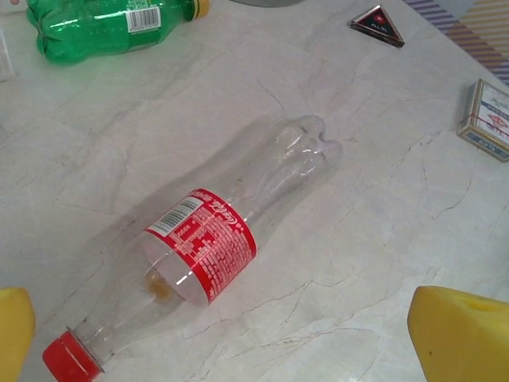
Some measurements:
further back: the red label located at (202,227) or the green bottle ... green bottle
the red label located at (202,227) width estimate (centimeters) ... 5.6
